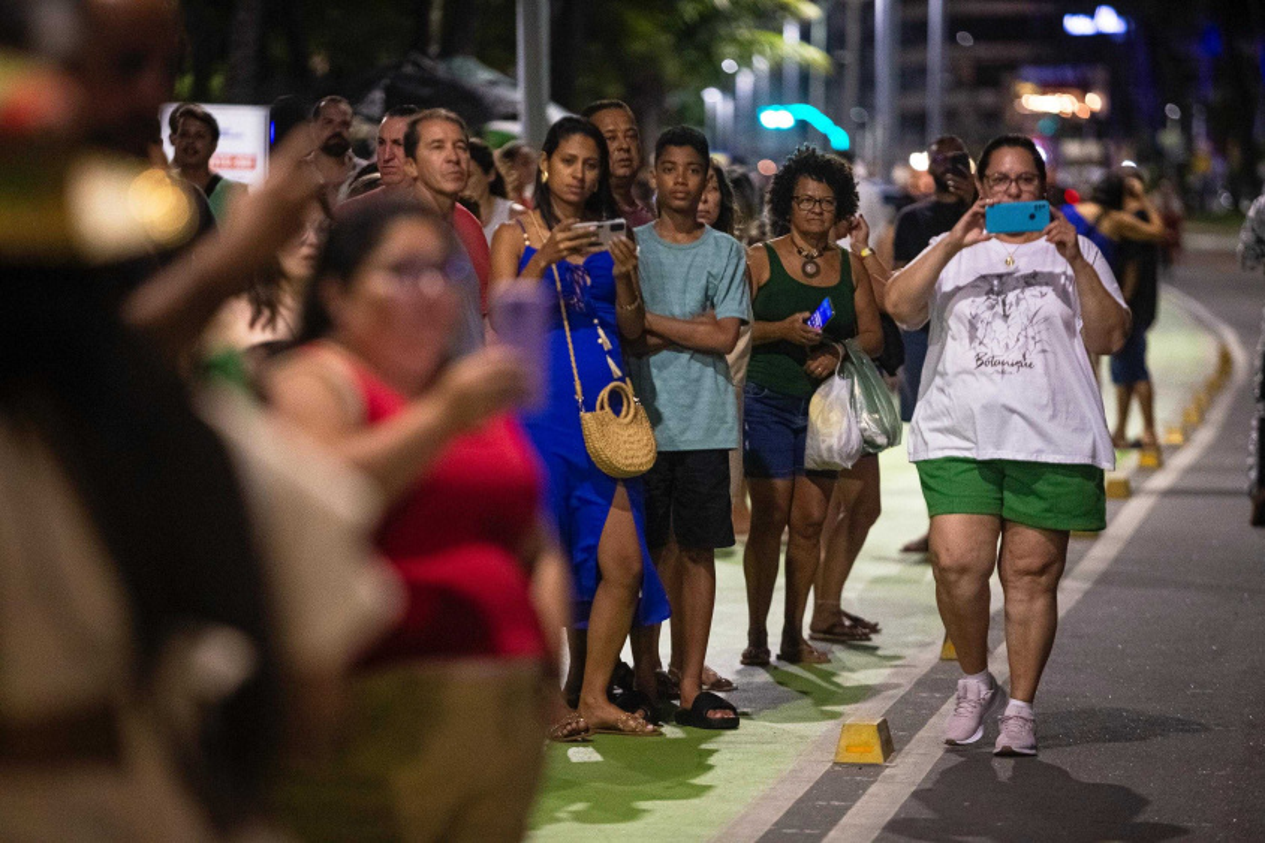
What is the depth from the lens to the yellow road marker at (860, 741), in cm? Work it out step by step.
Edges: (836, 748), (894, 748)
Physical size across the view ≈ 20.1 cm
Size in pixels = 894 − 836 = 58 px
Focal length ≈ 3930 px
Depth = focal length × physical size ÷ size in pixels = 3930 × 20.1 ÷ 58 = 1361.9 cm
